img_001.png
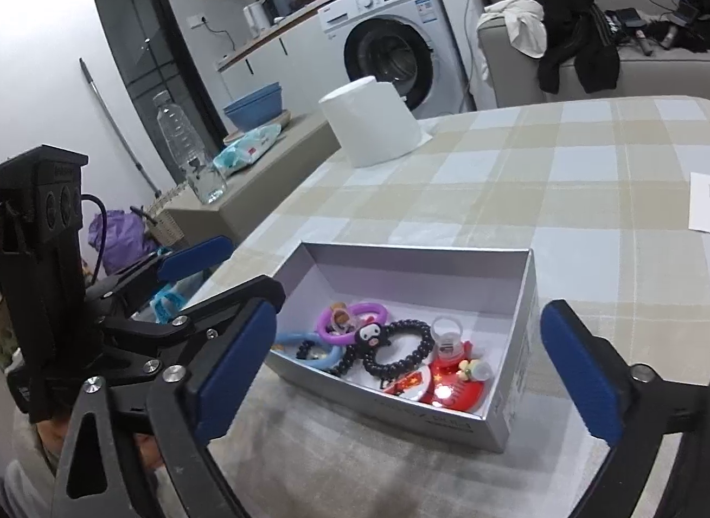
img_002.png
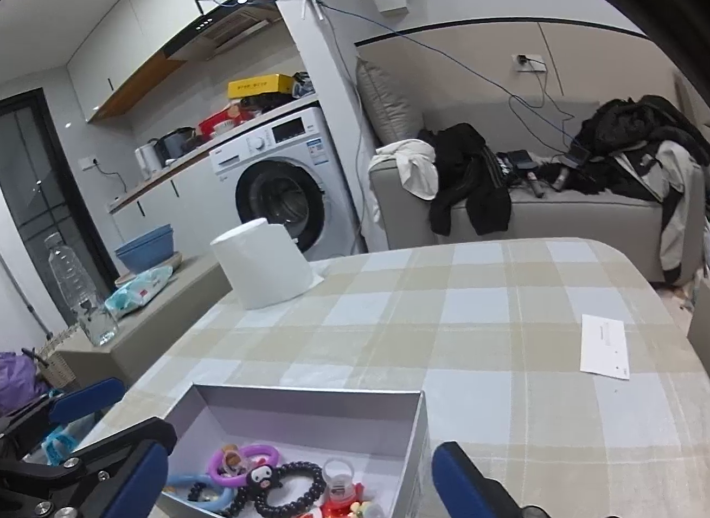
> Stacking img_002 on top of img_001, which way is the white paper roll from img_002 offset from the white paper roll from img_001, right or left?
left
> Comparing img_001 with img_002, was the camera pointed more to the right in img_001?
no
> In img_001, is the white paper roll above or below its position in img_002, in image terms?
above
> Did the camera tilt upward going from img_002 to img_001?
no
